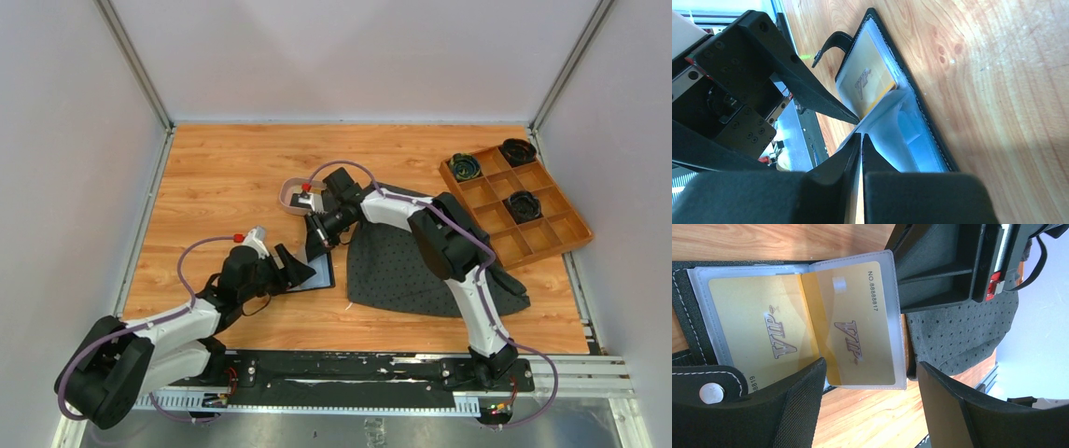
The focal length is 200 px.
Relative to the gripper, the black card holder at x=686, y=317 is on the left.
